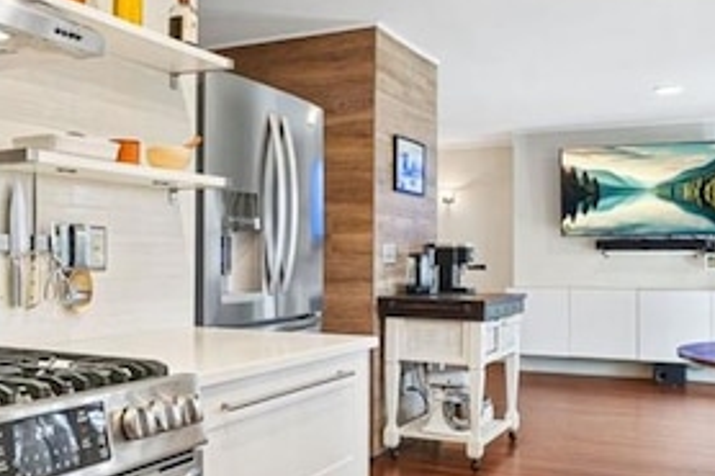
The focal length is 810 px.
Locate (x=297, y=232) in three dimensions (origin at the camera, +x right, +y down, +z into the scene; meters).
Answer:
(-0.29, -0.02, 3.76)

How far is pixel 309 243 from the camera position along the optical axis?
389 centimetres

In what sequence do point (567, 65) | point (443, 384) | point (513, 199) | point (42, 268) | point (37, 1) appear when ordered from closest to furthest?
1. point (37, 1)
2. point (42, 268)
3. point (443, 384)
4. point (567, 65)
5. point (513, 199)

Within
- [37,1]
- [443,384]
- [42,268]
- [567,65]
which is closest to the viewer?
[37,1]

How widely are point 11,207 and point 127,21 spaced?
22.3 inches

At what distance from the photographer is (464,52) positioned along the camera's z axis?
526 centimetres

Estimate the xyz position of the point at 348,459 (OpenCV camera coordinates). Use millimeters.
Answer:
(-31, 619, 2243)

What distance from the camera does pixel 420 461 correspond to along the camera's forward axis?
4549 millimetres

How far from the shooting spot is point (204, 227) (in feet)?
10.3

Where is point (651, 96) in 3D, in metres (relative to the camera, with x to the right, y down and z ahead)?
(2.32, -1.12, 6.75)

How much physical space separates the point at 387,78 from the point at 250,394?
3.25 m

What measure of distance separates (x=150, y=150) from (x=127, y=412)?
104 cm

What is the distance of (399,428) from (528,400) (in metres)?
2.38

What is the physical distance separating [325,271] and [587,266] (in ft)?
14.0

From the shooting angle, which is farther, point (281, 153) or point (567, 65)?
point (567, 65)

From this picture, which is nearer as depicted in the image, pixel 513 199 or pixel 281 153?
pixel 281 153

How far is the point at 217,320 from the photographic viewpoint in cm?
314

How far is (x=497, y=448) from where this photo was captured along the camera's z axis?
4884 mm

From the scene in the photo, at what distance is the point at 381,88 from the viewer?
4655mm

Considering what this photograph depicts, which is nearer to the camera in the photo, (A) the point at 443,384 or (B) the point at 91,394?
(B) the point at 91,394

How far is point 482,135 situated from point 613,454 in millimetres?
4401

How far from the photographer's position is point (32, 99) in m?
2.02

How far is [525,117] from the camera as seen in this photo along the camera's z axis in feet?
25.0
